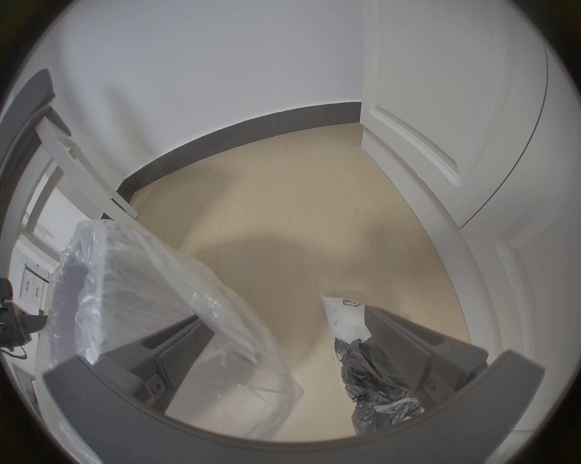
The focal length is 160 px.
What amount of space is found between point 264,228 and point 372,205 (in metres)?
0.253

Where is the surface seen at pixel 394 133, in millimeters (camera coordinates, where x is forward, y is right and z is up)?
(269, 226, 216)

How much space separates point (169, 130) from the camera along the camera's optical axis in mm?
447

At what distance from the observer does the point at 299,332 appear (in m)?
0.229

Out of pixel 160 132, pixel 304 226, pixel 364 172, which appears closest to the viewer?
pixel 304 226

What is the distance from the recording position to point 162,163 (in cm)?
54.1

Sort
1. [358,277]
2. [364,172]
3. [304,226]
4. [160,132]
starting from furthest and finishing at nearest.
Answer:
[160,132], [364,172], [304,226], [358,277]

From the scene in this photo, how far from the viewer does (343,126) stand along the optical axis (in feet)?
1.827

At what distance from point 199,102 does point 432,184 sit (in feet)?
2.350

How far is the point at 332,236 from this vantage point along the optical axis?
1.013 feet

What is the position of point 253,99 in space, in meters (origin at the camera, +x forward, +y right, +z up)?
(0.446, -0.133, 0.475)

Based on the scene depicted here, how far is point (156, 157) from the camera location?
0.515m

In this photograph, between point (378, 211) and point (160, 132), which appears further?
point (160, 132)

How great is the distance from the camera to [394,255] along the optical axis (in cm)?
26.7

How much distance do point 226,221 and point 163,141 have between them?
513 millimetres

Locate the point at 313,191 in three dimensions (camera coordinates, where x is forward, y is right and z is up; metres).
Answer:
(0.380, 0.057, 0.102)

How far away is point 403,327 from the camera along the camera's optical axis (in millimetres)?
58

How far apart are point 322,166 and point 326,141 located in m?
0.156

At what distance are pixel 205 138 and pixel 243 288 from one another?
594 mm

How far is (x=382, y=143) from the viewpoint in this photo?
1.108 ft

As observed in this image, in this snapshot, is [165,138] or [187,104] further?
[165,138]

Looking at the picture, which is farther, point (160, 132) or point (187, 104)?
point (160, 132)

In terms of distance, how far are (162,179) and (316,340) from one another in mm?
856
